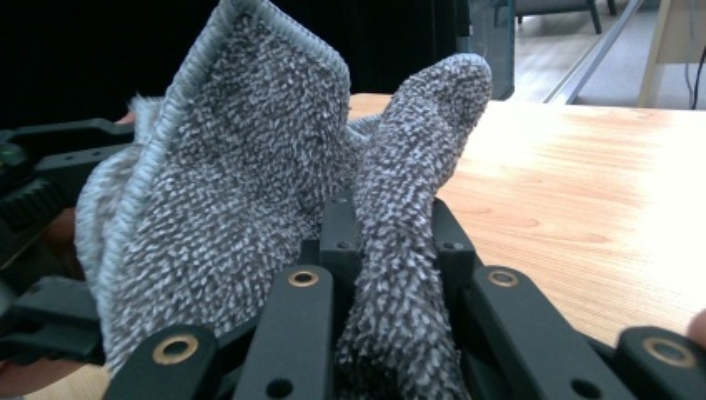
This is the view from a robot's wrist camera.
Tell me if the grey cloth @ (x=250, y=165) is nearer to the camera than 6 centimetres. No.
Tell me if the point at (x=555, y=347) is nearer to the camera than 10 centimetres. Yes.
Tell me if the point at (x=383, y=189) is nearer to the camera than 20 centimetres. Yes.
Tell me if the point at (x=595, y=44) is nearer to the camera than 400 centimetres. Yes.
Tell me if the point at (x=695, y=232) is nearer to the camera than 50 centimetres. Yes.
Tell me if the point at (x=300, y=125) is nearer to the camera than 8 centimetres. No.
